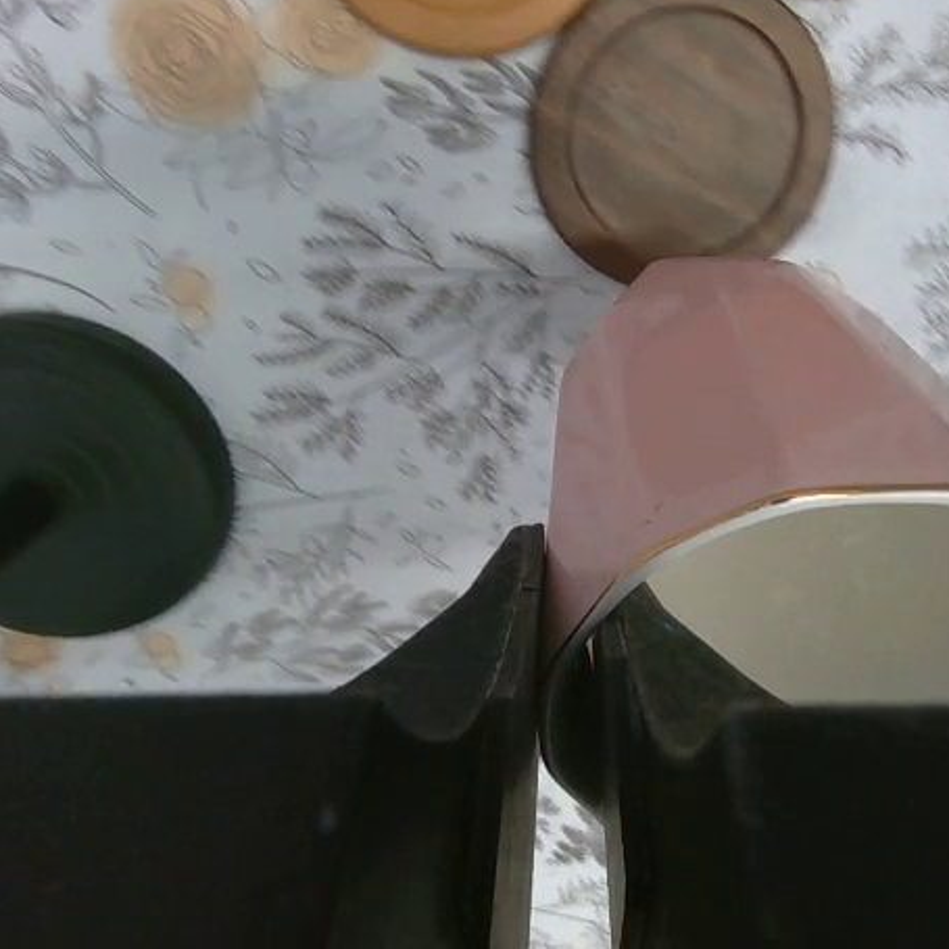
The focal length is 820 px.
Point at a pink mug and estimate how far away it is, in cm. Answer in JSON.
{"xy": [872, 543], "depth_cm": 15.1}
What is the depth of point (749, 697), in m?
0.079
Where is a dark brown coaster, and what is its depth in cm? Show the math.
Pixel: (683, 113)
Edge pixels: (530, 150), (830, 88)
Apparent size = sqrt((830 - 530)^2 + (150 - 88)^2) = 306 px
Actual size ≈ 8.9 cm
Depth = focal length * actual size / apparent size = 820 * 8.9 / 306 = 23.8 cm
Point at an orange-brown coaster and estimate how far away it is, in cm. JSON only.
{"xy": [451, 1], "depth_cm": 22.0}
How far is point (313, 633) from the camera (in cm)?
29.5
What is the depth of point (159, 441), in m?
0.252
